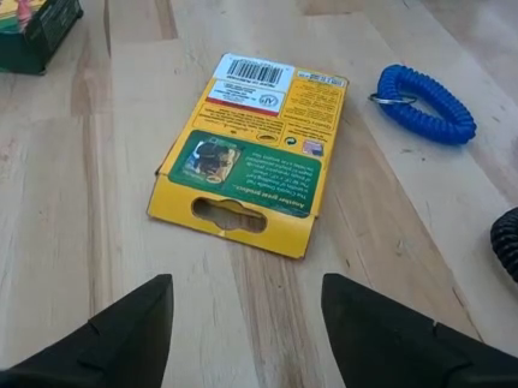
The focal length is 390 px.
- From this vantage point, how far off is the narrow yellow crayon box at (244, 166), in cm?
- 17.2 centimeters
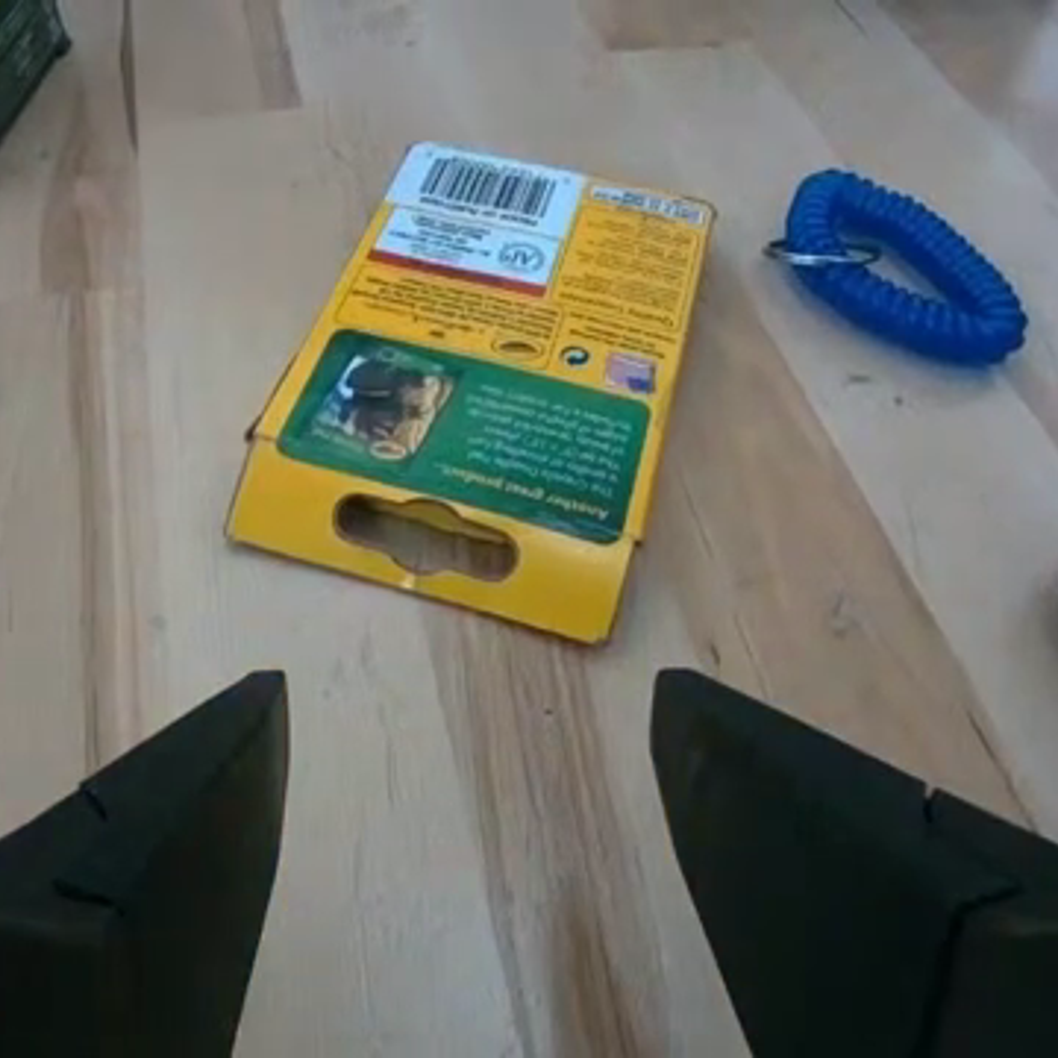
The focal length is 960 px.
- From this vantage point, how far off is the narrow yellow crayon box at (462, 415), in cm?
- 17.3 centimeters
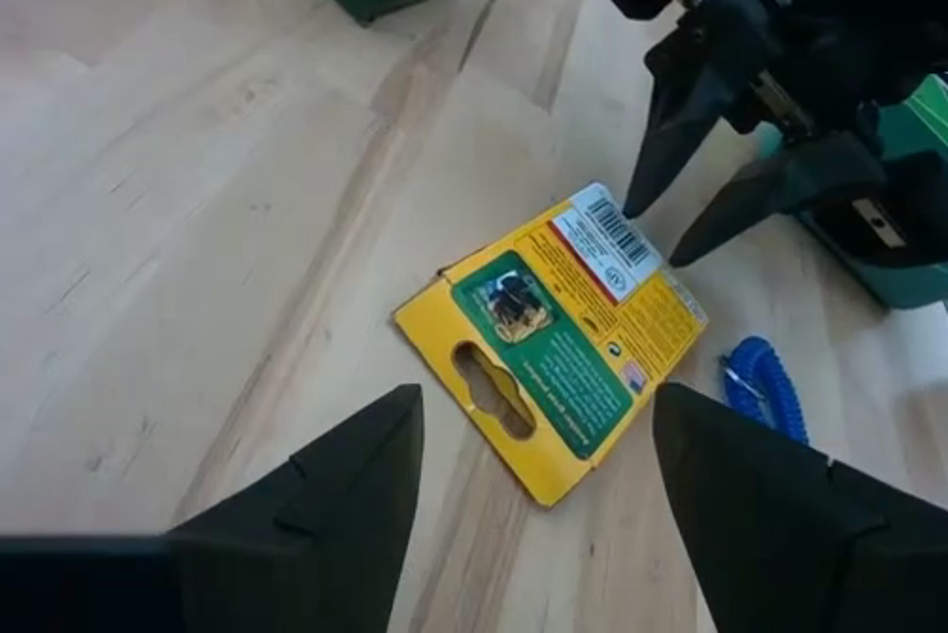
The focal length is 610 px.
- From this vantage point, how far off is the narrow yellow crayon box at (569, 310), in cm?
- 19.6 centimeters
